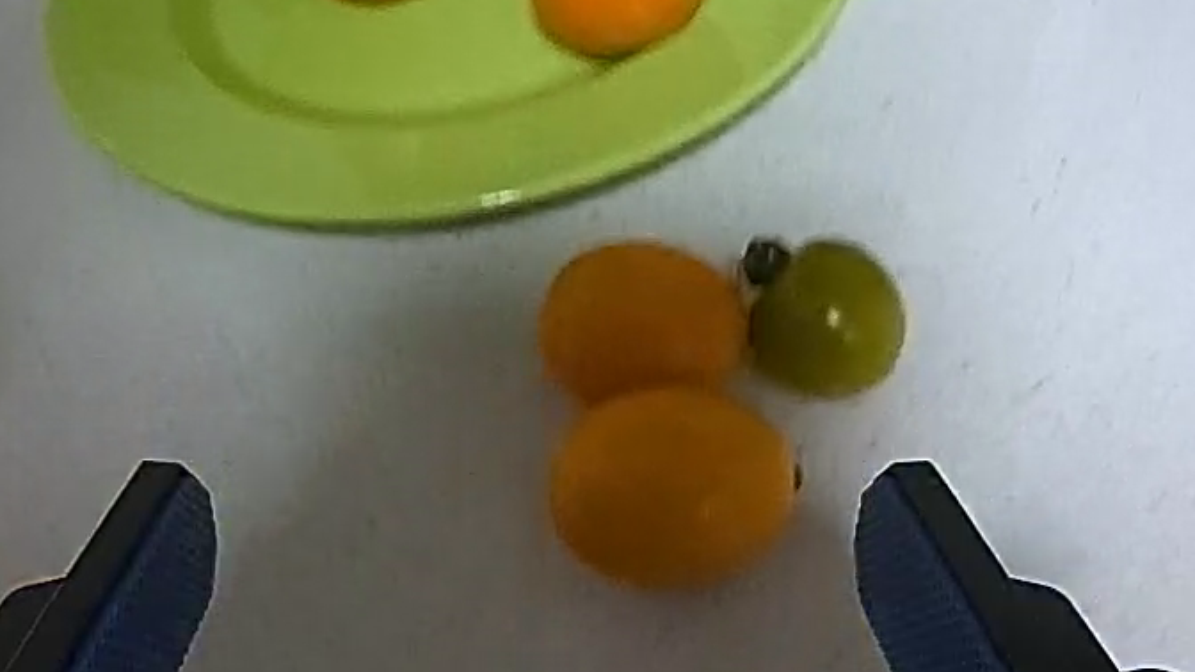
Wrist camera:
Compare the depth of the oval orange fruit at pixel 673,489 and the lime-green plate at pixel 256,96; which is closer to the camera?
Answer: The oval orange fruit
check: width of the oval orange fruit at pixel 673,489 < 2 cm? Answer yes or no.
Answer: No
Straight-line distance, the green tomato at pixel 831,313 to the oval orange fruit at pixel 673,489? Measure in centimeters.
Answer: 4.4 cm
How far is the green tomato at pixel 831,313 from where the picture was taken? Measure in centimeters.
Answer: 18.0 cm
